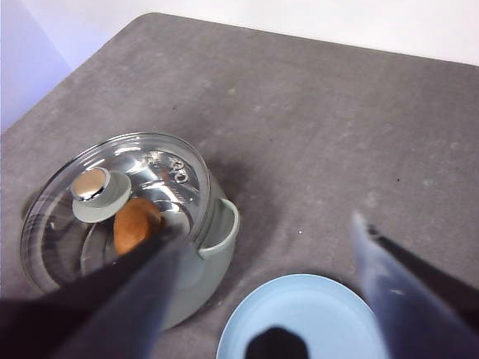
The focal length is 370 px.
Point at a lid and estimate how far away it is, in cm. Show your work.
Location: (67, 243)
Edges: (22, 235), (206, 169)
Apparent size = sqrt((206 - 22)^2 + (235 - 169)^2) = 195 px
True size: about 23.9 cm
Distance from the camera = focal length * true size / apparent size = 370 * 23.9 / 195 = 45.3 cm
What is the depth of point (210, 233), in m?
0.432
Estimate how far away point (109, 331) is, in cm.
8.1
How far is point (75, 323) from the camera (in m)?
0.068
